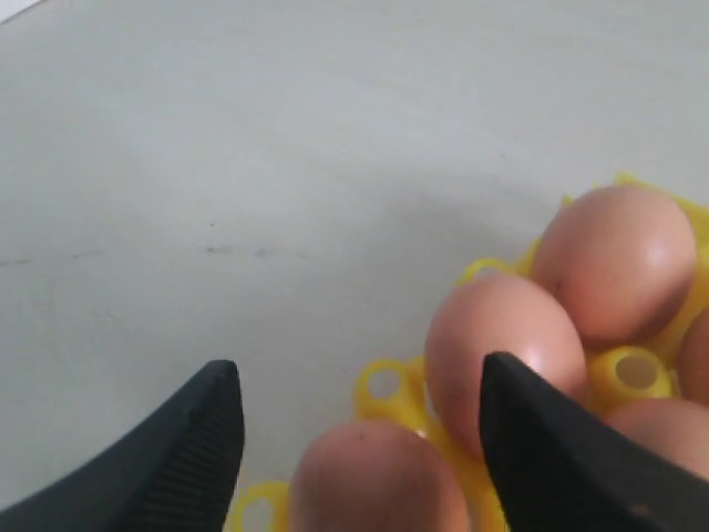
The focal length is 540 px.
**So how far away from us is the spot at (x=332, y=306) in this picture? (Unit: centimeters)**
24.1

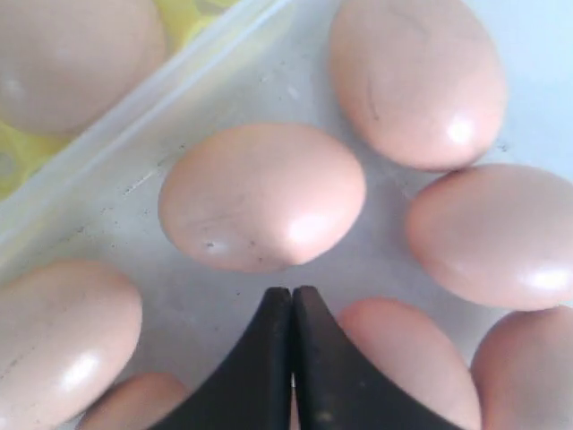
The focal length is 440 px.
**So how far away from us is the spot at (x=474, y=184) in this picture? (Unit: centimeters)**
11.7

